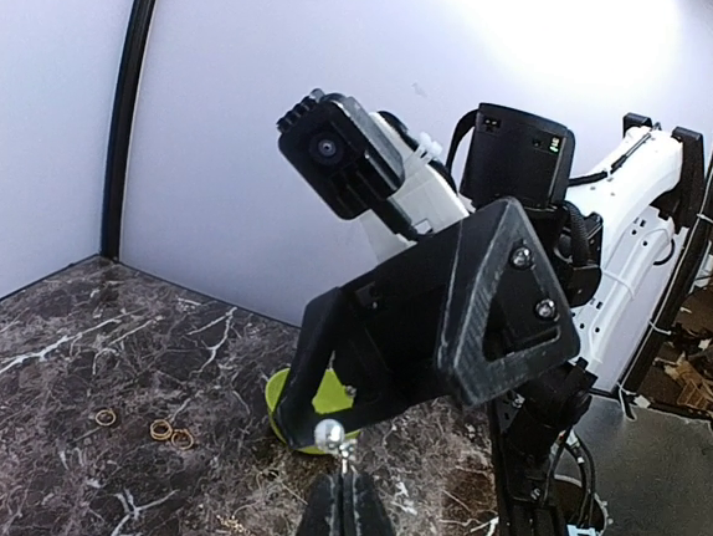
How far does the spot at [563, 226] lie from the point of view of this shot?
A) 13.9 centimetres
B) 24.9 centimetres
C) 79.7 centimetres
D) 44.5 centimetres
B
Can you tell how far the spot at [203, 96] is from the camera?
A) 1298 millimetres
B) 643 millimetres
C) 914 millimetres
B
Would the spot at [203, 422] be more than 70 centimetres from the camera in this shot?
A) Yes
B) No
B
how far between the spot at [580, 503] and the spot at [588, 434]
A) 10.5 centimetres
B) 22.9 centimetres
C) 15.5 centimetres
C
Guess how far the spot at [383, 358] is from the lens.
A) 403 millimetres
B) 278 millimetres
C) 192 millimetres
C
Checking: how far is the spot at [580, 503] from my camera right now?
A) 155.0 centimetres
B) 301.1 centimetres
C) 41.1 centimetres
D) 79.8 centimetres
C
